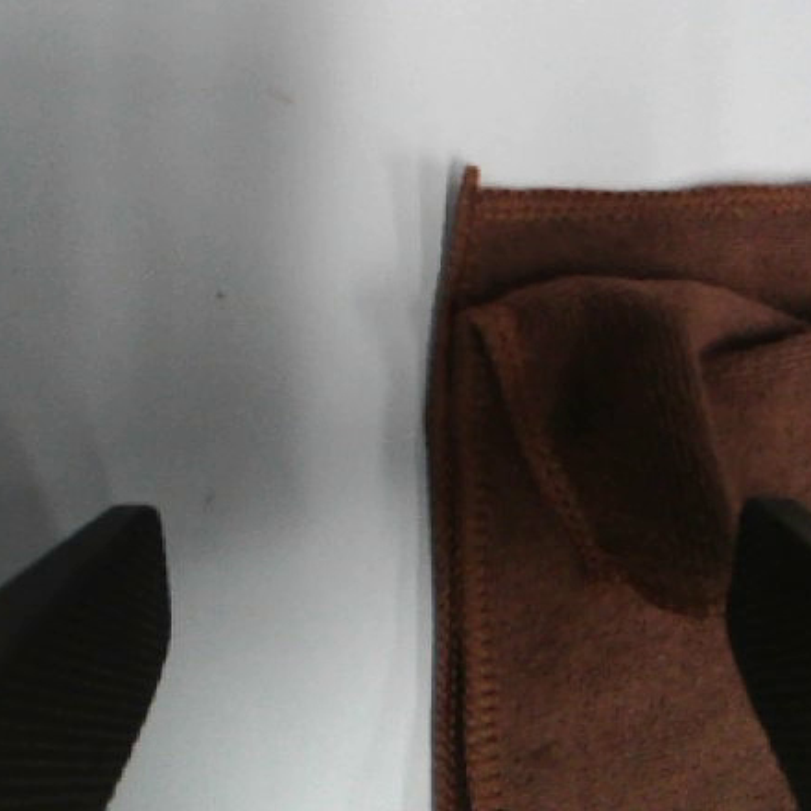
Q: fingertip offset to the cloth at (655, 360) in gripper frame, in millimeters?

34 mm to the right / 16 mm up / 32 mm forward.

